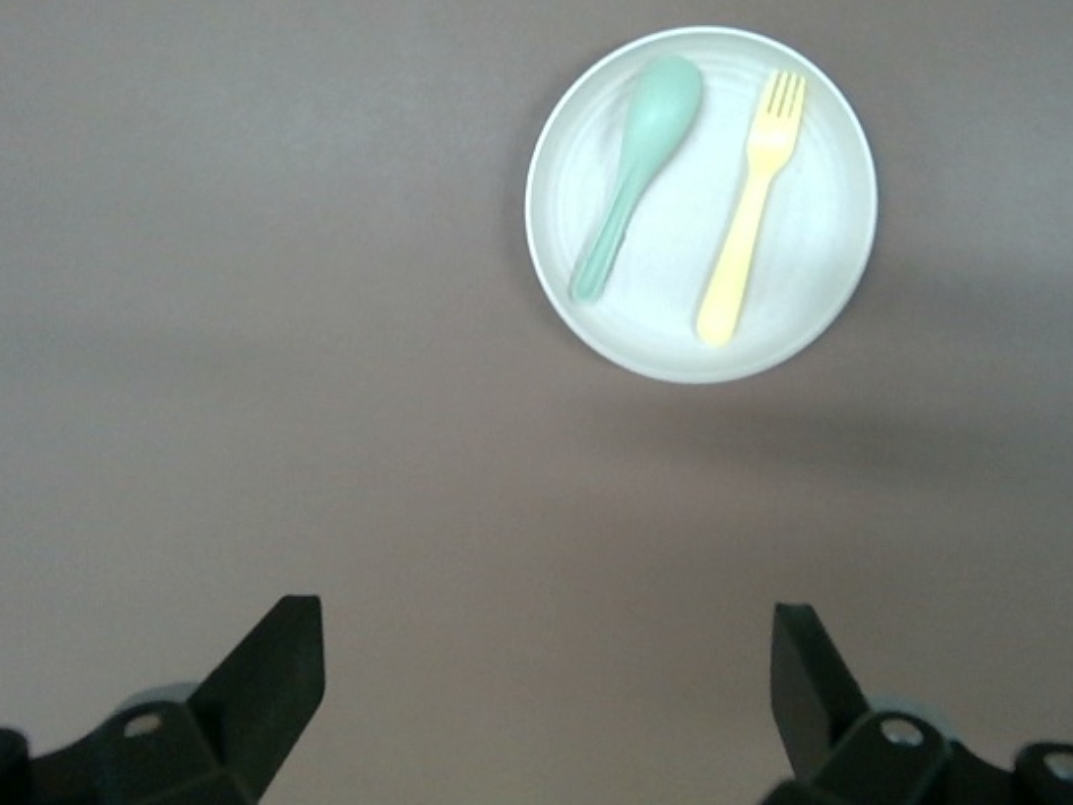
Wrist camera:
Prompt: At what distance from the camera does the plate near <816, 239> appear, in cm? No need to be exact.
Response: 46 centimetres

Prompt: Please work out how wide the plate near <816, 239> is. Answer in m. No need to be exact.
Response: 0.20 metres

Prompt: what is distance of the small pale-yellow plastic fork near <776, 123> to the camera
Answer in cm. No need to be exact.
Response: 44 centimetres

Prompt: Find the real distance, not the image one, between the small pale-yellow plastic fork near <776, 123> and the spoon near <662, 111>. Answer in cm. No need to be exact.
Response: 7 centimetres

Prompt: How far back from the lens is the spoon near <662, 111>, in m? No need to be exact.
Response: 0.43 metres

